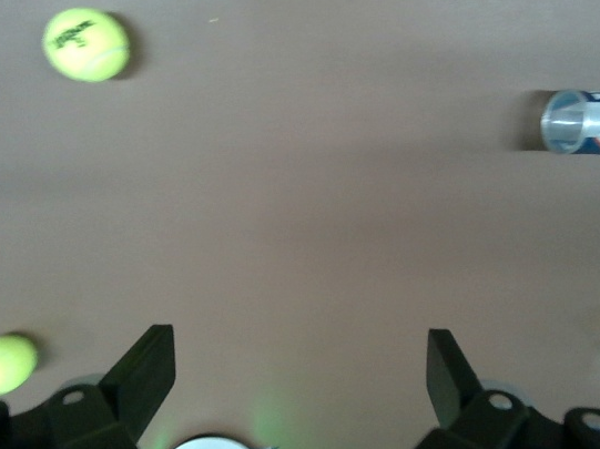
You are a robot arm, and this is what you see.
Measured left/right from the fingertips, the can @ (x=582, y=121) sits 291 millimeters to the right.
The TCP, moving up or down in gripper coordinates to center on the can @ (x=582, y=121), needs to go 111 millimeters up.
